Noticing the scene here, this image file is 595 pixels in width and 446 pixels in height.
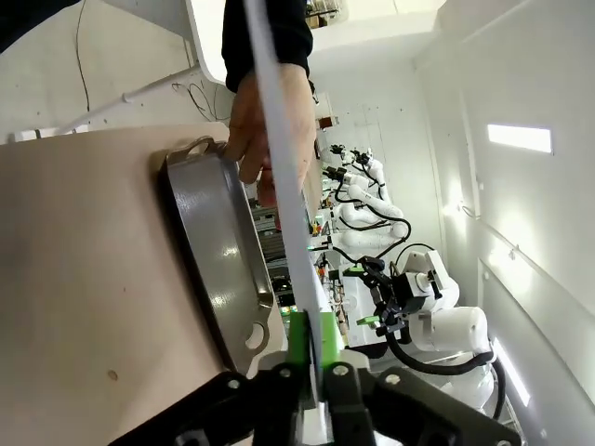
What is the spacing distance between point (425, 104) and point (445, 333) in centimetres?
422.6

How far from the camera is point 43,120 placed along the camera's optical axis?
1.07 metres

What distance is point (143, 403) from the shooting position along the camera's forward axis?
12.53 inches

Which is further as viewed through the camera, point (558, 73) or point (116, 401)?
point (558, 73)

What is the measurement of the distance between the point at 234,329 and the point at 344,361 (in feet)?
1.70

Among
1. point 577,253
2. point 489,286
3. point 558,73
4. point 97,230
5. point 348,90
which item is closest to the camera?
point 97,230

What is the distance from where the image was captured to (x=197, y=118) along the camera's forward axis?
2.56 m

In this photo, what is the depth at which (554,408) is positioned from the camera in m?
2.19

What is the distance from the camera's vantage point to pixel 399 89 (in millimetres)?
4062

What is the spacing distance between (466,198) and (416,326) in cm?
343.4

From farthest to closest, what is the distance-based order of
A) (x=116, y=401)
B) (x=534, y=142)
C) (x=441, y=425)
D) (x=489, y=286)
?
(x=489, y=286), (x=534, y=142), (x=116, y=401), (x=441, y=425)

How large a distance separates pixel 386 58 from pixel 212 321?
4158mm

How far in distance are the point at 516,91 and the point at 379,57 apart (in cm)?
204.4

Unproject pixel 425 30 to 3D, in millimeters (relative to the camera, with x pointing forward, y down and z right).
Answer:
(2940, -2214, 1330)

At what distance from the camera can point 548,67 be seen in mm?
1608

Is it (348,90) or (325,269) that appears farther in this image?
(348,90)

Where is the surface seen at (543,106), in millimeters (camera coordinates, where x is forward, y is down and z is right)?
(1810, -929, 1720)

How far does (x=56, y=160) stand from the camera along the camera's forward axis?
0.26m

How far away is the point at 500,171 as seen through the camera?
2687 mm

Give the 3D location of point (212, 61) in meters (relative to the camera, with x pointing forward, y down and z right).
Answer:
(0.750, -0.444, -0.224)

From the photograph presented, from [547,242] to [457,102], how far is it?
179.7cm

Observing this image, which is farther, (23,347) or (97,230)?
(97,230)

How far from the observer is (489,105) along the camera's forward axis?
2.55 metres
